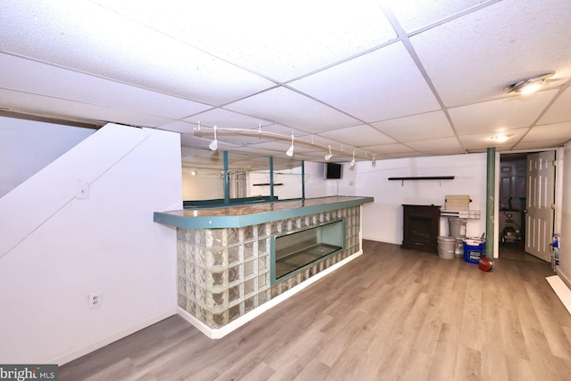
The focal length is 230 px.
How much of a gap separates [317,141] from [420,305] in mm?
2447

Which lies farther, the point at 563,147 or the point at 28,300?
the point at 563,147

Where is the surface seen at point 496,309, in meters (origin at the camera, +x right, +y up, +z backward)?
(2.48, -1.40, -2.70)

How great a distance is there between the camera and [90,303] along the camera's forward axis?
6.87 feet

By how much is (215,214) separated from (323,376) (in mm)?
1648

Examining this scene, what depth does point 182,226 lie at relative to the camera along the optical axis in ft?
7.26

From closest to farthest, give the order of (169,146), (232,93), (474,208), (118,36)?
1. (118,36)
2. (232,93)
3. (169,146)
4. (474,208)

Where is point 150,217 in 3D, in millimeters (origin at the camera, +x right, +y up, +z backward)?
(-1473, -297, -2503)

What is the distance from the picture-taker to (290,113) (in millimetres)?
1965

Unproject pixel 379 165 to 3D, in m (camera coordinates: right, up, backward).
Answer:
(2.38, 0.64, -5.82)

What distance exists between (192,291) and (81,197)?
1.40 m

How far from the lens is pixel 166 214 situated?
7.85 feet

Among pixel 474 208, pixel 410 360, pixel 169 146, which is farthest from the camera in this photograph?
pixel 474 208

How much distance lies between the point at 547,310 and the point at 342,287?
2.29m

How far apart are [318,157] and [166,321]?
392 centimetres

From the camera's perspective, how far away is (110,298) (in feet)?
7.25

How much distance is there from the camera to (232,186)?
3950 mm

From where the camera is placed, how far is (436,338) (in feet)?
7.33

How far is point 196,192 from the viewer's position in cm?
346

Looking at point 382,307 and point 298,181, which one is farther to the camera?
point 298,181

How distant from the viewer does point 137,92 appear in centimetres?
151

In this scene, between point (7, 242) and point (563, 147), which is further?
point (563, 147)

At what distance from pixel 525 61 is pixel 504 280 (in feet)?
12.2
